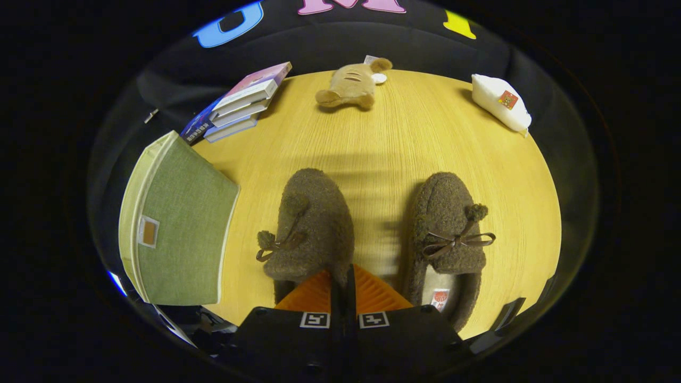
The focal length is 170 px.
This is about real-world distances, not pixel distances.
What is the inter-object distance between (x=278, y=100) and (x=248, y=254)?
44.9 centimetres

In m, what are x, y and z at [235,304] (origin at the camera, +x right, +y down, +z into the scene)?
(-0.188, 0.209, 0.199)

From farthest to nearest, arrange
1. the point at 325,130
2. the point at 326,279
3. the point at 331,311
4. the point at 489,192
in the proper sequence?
the point at 325,130
the point at 489,192
the point at 326,279
the point at 331,311

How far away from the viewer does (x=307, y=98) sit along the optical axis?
0.38 metres

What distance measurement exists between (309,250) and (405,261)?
134 mm

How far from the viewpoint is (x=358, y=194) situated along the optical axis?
0.25 meters

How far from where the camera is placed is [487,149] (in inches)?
9.55

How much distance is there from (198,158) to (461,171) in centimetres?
40.1

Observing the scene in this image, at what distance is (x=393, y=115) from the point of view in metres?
0.30

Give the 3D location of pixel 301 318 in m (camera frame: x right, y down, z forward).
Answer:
(-0.020, 0.064, 0.060)

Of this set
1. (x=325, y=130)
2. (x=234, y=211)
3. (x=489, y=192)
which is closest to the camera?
(x=489, y=192)

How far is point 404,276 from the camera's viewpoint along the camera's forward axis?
0.628 feet

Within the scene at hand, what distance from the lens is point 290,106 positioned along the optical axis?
37.0 centimetres

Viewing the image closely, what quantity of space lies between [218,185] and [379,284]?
27.4 cm

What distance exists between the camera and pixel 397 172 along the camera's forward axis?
25.1cm

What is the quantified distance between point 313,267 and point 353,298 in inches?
1.72

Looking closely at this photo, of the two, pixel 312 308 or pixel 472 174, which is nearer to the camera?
pixel 312 308

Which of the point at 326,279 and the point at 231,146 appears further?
the point at 231,146

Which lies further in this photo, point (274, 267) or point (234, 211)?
point (234, 211)

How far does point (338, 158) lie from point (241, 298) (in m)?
0.32

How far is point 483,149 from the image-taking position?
244mm

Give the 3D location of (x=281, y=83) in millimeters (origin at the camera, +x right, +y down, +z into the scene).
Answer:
(-226, -468, 457)

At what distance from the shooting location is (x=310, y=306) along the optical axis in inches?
3.01
